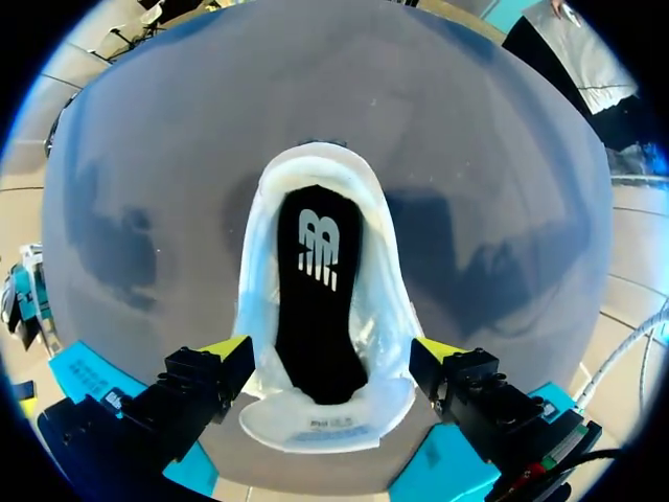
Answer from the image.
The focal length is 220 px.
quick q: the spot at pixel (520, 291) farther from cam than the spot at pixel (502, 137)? Yes
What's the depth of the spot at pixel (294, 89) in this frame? Its depth is about 6.9 inches.
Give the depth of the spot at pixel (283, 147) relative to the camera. I'd say 7.3 inches.
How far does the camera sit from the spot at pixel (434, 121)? About 7.2 inches.
